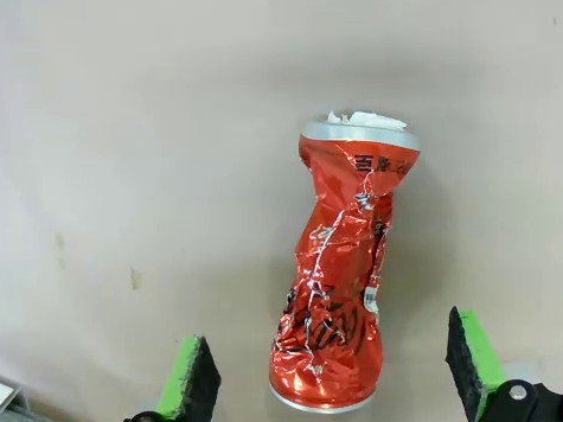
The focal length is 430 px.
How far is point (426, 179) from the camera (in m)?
0.20
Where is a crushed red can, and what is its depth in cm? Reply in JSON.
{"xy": [326, 353], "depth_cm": 17.1}
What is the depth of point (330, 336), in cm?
17.2
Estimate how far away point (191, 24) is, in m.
0.20
